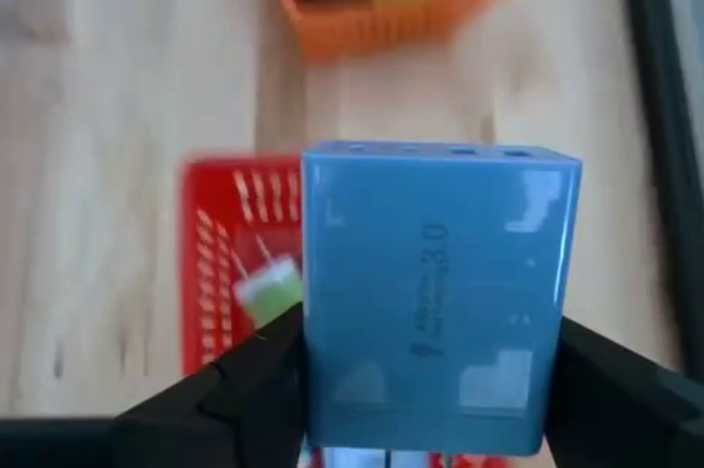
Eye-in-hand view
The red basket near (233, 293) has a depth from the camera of 20.3 cm.
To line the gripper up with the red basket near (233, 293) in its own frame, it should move 7.0 cm to the left and 3.7 cm down.
